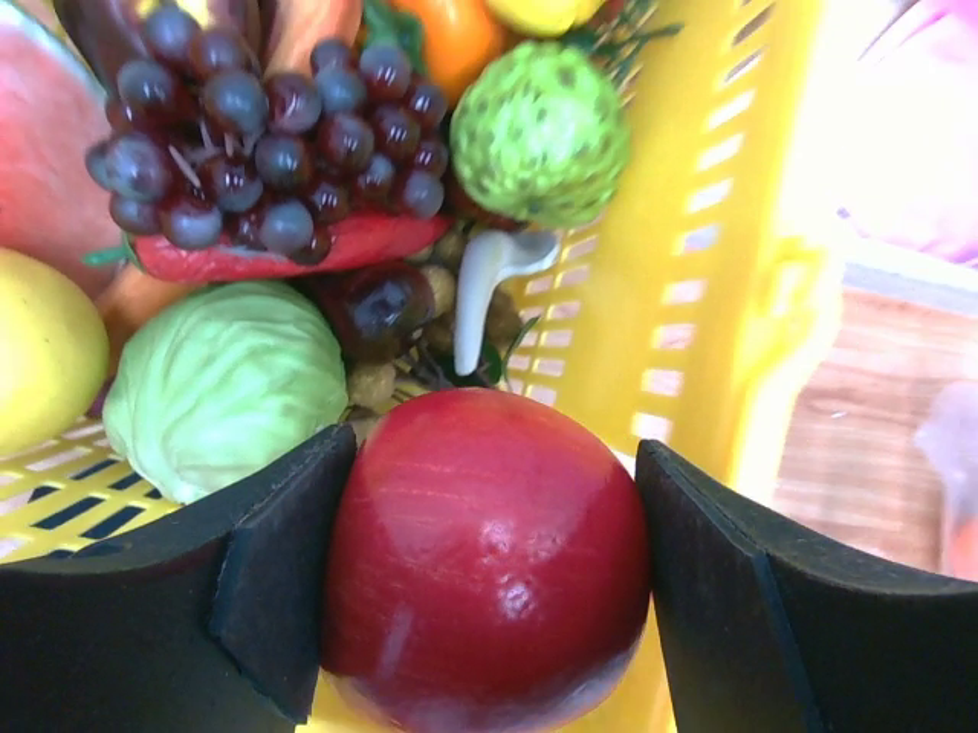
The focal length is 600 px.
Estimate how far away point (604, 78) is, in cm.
24.6
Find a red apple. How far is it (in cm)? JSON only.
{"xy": [486, 568], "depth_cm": 10.1}
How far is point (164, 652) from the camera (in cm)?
6.5
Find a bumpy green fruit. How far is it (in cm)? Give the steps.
Location: (538, 129)
Opposite edges: (515, 218), (567, 48)
Apparent span = sqrt((567 - 515)^2 + (218 - 48)^2) = 178 px
Real span: about 7.2 cm
Distance from the camera = focal length * real span / apparent span = 600 * 7.2 / 178 = 24.3 cm
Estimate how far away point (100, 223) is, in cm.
25.9
